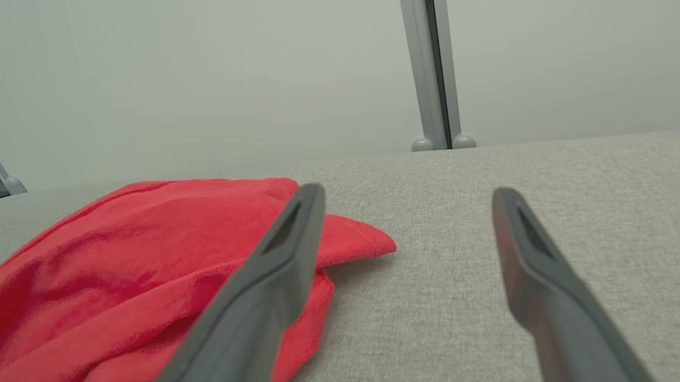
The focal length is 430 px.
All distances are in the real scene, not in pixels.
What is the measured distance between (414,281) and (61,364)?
0.170 metres

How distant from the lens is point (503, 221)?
0.304 ft

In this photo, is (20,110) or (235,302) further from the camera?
(20,110)

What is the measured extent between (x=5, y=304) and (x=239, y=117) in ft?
1.928

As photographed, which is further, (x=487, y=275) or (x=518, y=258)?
(x=487, y=275)

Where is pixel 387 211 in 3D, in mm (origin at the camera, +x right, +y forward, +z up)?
(36, 325, -15)

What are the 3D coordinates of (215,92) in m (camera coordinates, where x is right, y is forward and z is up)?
(-0.212, 0.776, 0.172)

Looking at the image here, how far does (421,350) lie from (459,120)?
51.5 centimetres

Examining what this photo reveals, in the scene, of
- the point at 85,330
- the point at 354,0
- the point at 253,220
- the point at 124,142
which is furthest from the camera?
the point at 124,142

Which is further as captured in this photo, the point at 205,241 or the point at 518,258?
the point at 205,241

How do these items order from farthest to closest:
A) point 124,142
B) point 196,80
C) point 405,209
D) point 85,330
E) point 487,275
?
point 124,142 → point 196,80 → point 405,209 → point 487,275 → point 85,330

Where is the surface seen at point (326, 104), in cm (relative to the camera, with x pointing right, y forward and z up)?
(-2.1, 72.1, 14.5)

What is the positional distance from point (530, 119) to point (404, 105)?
200 millimetres

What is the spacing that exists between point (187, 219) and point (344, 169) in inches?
7.67

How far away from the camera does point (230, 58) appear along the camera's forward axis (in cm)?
73.2

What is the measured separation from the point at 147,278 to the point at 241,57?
0.560 metres

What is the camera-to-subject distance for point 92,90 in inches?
33.90

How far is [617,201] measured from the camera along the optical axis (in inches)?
10.42

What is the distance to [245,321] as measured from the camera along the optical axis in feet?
0.245

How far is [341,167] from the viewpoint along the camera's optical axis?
0.429 meters

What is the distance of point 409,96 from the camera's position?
0.668 m

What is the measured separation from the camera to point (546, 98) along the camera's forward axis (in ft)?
1.964

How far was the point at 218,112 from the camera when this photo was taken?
799mm
